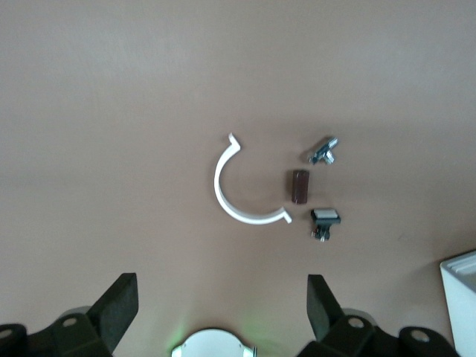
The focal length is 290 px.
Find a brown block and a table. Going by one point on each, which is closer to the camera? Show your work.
Brown block: pixel (299, 187), depth ~ 52.6 cm
Table: pixel (221, 298), depth ~ 62.9 cm
Depths: 52.6 < 62.9
Answer: brown block
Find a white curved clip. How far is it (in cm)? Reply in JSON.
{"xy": [221, 195], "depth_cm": 53.1}
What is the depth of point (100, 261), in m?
0.590
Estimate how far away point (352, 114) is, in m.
0.512
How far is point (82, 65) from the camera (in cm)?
47.1
